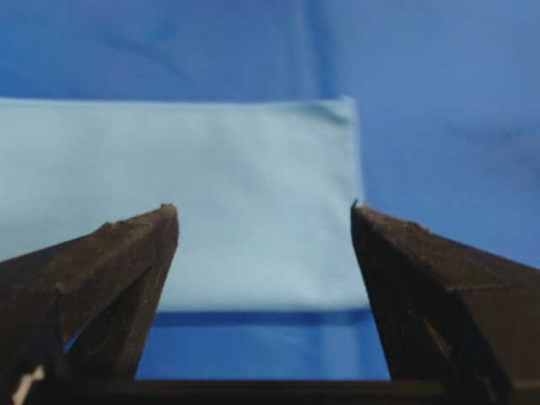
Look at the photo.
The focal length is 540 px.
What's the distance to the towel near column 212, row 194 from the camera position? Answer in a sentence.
The distance from the camera to the towel near column 212, row 194 is 13.1 inches.

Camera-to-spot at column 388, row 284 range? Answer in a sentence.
Judging by eye, the spot at column 388, row 284 is 5.5 inches from the camera.

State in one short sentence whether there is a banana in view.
No, there is no banana in view.

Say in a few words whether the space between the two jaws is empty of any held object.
Yes, nothing is held.

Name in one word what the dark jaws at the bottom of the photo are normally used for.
Gripping

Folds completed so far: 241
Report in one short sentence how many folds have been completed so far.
So far, 241 folds have been completed.

